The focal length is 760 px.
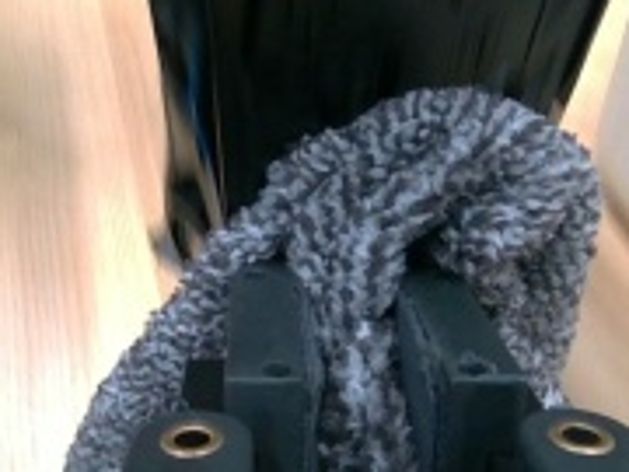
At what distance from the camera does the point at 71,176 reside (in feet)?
0.886

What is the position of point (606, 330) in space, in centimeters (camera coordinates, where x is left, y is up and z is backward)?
(-8.6, -2.8, -22.8)

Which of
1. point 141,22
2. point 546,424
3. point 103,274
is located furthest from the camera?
point 141,22

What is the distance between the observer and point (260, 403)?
75mm

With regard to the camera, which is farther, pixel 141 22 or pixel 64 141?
pixel 141 22

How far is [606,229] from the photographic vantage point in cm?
25.7

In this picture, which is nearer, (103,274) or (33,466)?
(33,466)

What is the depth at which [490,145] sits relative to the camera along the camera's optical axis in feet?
0.322

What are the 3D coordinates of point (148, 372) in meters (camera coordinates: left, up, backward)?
(0.024, -0.019, -0.106)

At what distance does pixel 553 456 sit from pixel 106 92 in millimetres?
270

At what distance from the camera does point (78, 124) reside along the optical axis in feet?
0.953

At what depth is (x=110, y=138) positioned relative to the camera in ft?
0.936

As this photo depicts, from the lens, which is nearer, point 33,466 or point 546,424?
point 546,424

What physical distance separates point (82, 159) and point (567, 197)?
21.5cm

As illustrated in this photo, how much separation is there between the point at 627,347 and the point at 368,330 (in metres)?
0.157

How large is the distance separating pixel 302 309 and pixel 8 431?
14.4 centimetres

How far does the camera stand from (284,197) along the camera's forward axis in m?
0.103

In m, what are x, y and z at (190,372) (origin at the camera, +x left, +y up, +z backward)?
(0.015, -0.017, -0.092)

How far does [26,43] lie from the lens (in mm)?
327

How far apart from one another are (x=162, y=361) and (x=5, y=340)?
5.39 inches

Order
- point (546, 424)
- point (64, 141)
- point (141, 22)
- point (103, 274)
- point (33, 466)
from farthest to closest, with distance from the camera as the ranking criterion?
point (141, 22) > point (64, 141) > point (103, 274) > point (33, 466) > point (546, 424)

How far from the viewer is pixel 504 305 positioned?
0.105 meters

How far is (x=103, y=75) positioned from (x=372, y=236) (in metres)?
0.246
